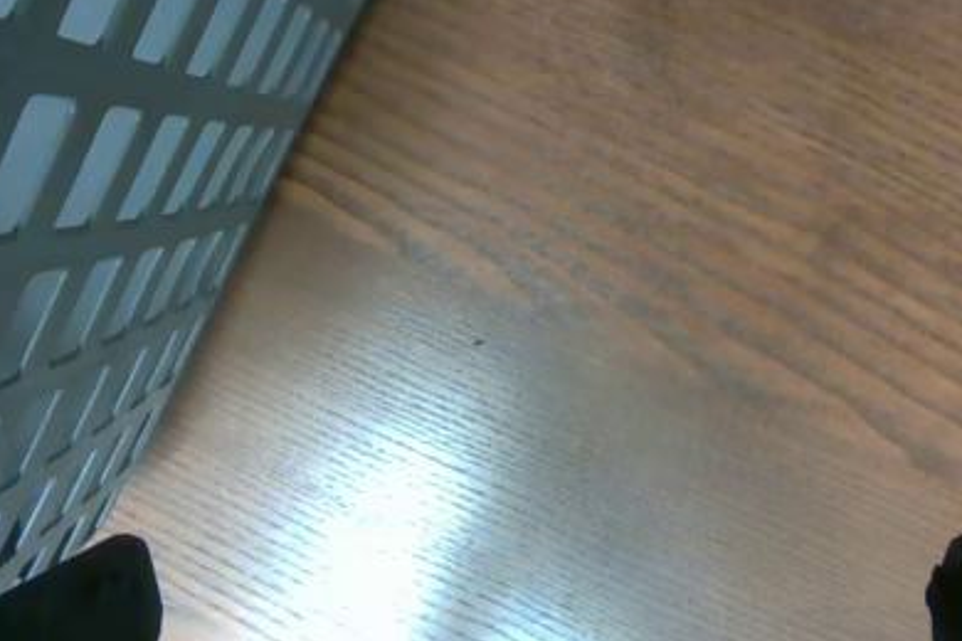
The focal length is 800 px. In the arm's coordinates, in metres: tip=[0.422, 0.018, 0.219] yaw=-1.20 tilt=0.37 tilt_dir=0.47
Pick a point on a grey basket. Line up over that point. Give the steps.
Grey basket: pixel (45, 28)
Spot straight below the gripper: (556, 336)
Error right in the picture ≈ -0.077 m
Error up in the picture ≈ 0.074 m
Picture right, in the arm's axes = (cos(yaw), sin(yaw)) = (cos(-1.20), sin(-1.20)) = (0.362, -0.932)
Picture up, in the arm's axes = (-sin(yaw), cos(yaw)) = (0.932, 0.362)
Move = error right · picture right + error up · picture up = -0.077 · (0.362, -0.932) + 0.074 · (0.932, 0.362) = (0.041, 0.099) m
Goal = tip + move = (0.422, 0.018) + (0.041, 0.099) = (0.463, 0.117) m
Length of the move = √(0.041² + 0.099²) = 0.107 m
Already lined up (within 0.02 m)? 0.107 ≥ 0.02, so no
